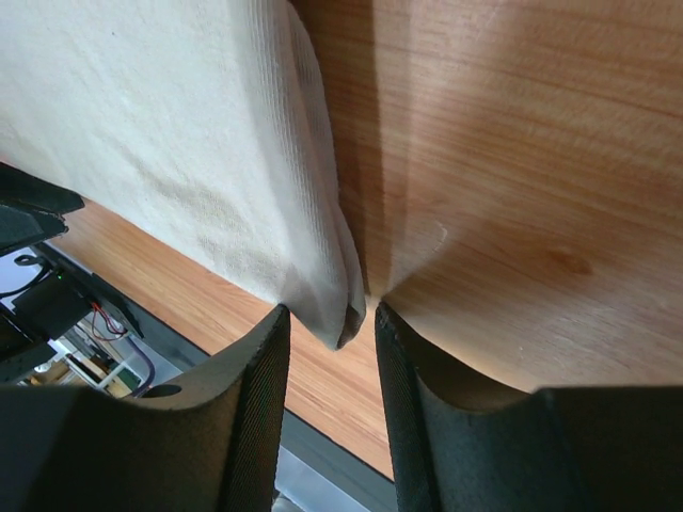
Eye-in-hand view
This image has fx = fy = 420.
Input: How far should the hand move laterally to line up with the cloth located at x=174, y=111?
a) 1.8 in left
b) 1.8 in right
Output: a
Input: After a 0.7 in push forward along its pointing axis, is the end effector still shy of the cloth?
a) Yes
b) No
Output: a
